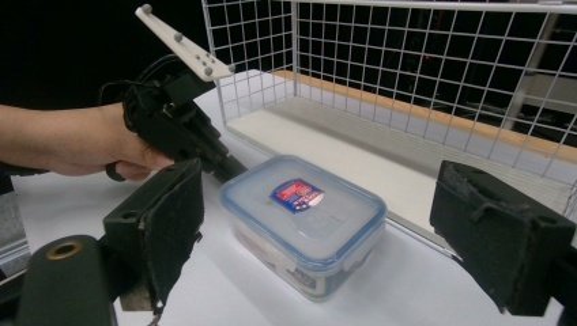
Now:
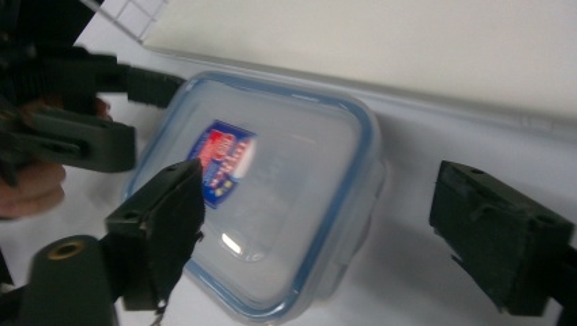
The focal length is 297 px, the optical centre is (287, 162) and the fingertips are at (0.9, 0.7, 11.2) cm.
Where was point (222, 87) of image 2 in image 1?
[305, 166]
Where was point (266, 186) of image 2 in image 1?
[327, 213]
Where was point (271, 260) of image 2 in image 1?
[325, 243]
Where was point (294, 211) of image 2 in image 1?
[340, 228]
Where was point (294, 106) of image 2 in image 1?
[345, 189]
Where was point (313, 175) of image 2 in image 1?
[352, 217]
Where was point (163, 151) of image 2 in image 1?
[257, 180]
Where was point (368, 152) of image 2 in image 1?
[381, 218]
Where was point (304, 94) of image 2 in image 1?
[352, 186]
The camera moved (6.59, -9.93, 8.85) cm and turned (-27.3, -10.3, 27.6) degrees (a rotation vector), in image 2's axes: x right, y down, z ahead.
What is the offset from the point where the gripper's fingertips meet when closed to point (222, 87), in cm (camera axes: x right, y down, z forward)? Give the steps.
In image 1: (305, 166)
Lens distortion: small
With the camera's turn undone = (305, 166) rotated by (27.3, 10.3, -27.6) degrees = (326, -8)
Parallax in x = 326 - 222 = 104 px
Pixels from centre = 326 - 287 = 39 px
Depth = (focal length * move right - pixels from centre * move ahead) / parallax = (297 * 6.59 - 39 * 8.85) / 104 = (1957.23 - 345.15) / 104 = 1612.08 / 104 = 15.5 cm
Right of the camera = (x - centre x) * depth / focal length = (222 - 287) * 15.5 / 297 = -3.4 cm
Down from the camera = (y - centre y) * depth / focal length = (87 - 162) * 15.5 / 297 = -3.9 cm
Offset = (right, down, depth) - fingertips = (-3.4, -3.9, 15.5) - (0.9, 0.7, 11.2) = (-4.3, -4.6, 4.3) cm
Would closing now pinch that exact spot? no
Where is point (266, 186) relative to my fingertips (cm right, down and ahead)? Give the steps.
In image 1: (327, 213)
Lens distortion: small
With the camera's turn undone = (327, 213) rotated by (27.3, 10.3, -27.6) degrees = (371, 31)
Parallax in y = 31 - 186 = -155 px
Pixels from centre = 31 - 162 = -131 px
Depth = (focal length * move down - pixels from centre * move ahead) / parallax = (297 * (-9.93) - (-131) * 8.85) / (-155) = (-2949.21 - (-1159.35)) / (-155) = -1789.86 / (-155) = 11.5 cm
Right of the camera = (x - centre x) * depth / focal length = (266 - 287) * 11.5 / 297 = -0.8 cm
Down from the camera = (y - centre y) * depth / focal length = (186 - 162) * 11.5 / 297 = 0.9 cm
Offset = (right, down, depth) - fingertips = (-0.8, 0.9, 11.5) - (0.9, 0.7, 11.2) = (-1.7, 0.2, 0.3) cm
Would closing now pinch that exact spot? yes
